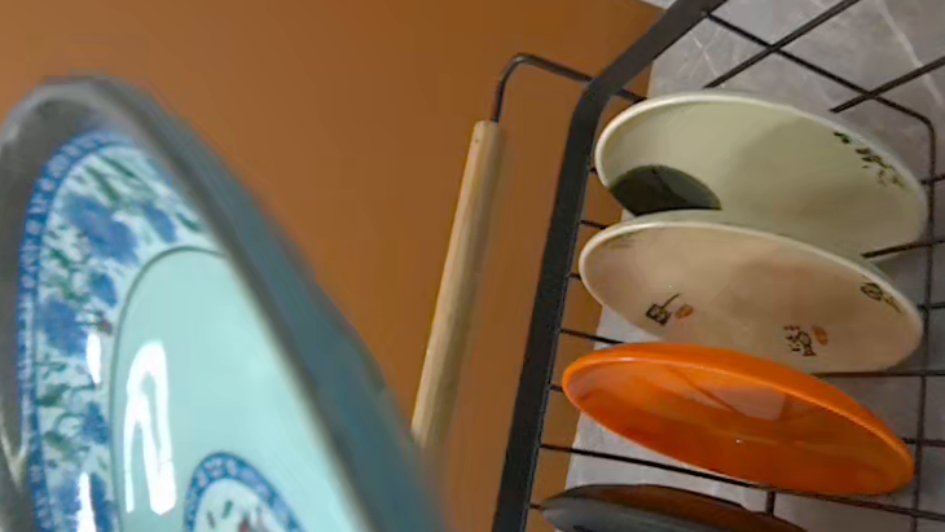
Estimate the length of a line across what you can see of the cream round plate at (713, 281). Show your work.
True span ≈ 14.7 cm
Edge pixels: (583, 252), (922, 327)
Span in the image = √((922 − 583)² + (327 − 252)²) = 347 px
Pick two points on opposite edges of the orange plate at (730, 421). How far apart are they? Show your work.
True span ≈ 14.2 cm
Edge pixels: (569, 367), (912, 465)
Span in the image = √((912 − 569)² + (465 − 367)²) = 357 px
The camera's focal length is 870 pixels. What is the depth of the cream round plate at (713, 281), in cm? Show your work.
Depth = focal length × true span / span in the image = 870 × 14.7 / 347 = 36.9 cm
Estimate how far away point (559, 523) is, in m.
0.368
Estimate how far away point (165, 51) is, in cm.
70.6
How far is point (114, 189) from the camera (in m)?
0.130
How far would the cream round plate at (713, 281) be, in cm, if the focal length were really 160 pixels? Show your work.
Depth = focal length × true span / span in the image = 160 × 14.7 / 347 = 6.8 cm
